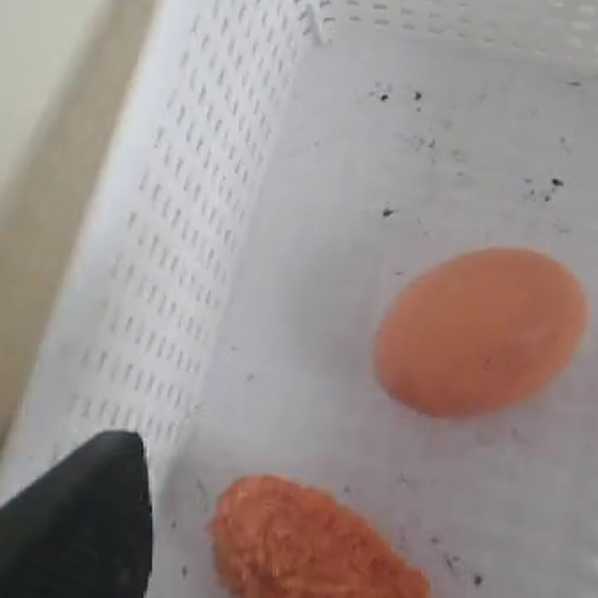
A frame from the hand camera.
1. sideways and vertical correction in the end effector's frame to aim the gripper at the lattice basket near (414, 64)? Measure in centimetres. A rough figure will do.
right by 1 centimetre / up by 3 centimetres
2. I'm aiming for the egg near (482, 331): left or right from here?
right
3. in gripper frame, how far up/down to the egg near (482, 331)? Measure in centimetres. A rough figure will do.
down by 3 centimetres
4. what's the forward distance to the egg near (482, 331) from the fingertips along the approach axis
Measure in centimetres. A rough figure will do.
11 centimetres
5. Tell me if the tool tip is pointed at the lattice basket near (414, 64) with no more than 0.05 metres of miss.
yep
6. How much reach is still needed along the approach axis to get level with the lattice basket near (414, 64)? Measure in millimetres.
181 millimetres
